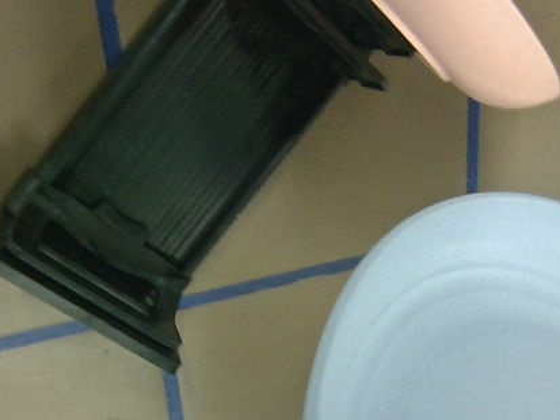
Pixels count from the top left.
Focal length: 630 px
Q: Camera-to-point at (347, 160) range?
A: 0.427 m
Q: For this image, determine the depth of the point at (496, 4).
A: 0.220 m
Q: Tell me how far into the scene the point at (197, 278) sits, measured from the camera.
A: 0.408 m
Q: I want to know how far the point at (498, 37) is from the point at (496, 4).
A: 0.015 m
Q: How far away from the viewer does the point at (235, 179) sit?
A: 0.388 m
